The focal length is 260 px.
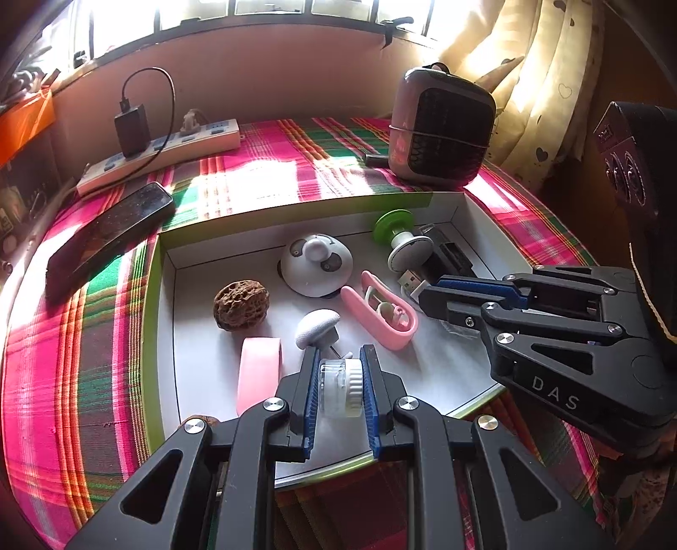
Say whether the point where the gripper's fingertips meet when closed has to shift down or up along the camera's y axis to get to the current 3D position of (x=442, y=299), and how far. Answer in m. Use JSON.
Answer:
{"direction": "up", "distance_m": 0.028}

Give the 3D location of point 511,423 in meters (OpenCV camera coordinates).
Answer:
(0.107, 0.084, 0.118)

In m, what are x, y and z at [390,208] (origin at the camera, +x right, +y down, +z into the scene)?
(0.039, -0.059, 0.187)

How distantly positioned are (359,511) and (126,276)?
0.215 metres

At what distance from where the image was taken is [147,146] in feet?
0.822

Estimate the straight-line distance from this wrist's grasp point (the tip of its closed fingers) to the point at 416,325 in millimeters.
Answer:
44

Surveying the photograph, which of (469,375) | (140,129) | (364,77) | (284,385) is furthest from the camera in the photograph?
(364,77)

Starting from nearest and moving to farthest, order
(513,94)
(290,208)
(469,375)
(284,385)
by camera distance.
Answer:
(284,385) → (469,375) → (290,208) → (513,94)

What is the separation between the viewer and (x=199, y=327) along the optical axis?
5.34 inches

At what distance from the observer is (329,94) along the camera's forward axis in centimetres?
40.8

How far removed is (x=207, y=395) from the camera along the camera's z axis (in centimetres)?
11.3

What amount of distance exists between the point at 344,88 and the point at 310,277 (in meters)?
0.467

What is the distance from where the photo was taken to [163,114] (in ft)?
1.005

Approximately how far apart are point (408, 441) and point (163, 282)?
0.490 feet

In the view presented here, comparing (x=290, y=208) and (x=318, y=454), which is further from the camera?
(x=290, y=208)

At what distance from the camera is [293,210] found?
0.161 meters

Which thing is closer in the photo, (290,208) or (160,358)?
(160,358)

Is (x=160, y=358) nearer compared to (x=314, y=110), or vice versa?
(x=160, y=358)

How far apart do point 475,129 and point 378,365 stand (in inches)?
10.20

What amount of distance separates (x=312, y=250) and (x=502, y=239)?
145 millimetres

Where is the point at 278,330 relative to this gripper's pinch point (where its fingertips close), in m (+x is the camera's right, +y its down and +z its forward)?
(-0.033, -0.011, 0.011)

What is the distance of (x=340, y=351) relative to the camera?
0.456 ft

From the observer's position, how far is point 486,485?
43 millimetres

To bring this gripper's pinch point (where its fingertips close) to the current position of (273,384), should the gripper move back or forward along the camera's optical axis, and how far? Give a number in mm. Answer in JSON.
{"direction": "back", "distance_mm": 31}

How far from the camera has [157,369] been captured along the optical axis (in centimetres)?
9.7

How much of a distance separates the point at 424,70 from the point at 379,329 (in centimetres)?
24.3

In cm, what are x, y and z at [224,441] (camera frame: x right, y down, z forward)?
(-3.4, 4.6, 6.3)
